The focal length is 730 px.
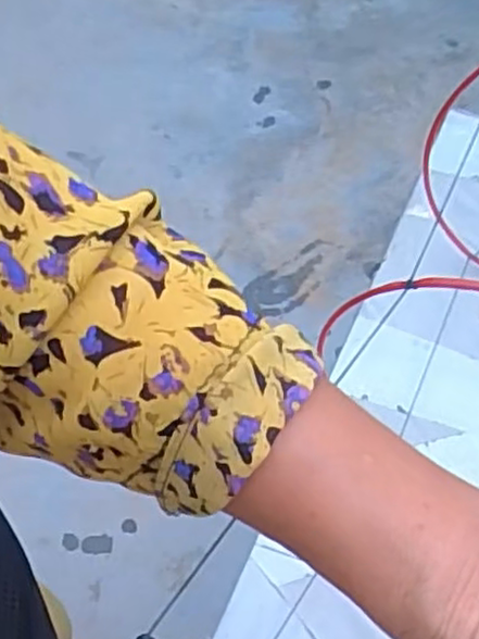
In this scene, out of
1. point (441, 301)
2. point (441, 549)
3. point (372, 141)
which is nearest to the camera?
point (441, 549)

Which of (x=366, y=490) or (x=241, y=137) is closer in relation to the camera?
(x=366, y=490)

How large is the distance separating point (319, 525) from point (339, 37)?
178.5 centimetres

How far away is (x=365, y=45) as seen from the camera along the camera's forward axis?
5.958 ft

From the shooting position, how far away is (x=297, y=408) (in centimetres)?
19.2

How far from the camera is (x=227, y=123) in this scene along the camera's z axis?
1.713 m

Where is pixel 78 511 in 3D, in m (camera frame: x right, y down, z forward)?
(-0.271, 0.326, 1.204)

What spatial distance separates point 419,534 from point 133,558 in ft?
3.520

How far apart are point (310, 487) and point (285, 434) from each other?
1.6 centimetres

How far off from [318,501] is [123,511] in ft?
3.529

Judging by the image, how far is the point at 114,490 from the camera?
1.212 m

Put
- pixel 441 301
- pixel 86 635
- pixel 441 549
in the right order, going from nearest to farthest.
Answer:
pixel 441 549 < pixel 441 301 < pixel 86 635

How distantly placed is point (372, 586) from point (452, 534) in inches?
1.04

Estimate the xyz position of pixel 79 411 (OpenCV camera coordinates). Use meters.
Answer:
(-0.043, 0.026, 0.198)

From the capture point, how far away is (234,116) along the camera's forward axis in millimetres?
1707

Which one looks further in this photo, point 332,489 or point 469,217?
point 469,217

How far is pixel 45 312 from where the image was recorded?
0.628ft

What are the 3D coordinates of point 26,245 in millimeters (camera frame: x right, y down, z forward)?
(-53, -17, 194)

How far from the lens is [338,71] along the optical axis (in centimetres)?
176.7

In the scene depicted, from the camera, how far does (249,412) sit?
0.190 meters

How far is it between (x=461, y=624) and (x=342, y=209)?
4.739ft

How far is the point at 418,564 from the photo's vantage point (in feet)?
0.601

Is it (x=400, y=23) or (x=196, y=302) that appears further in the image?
(x=400, y=23)
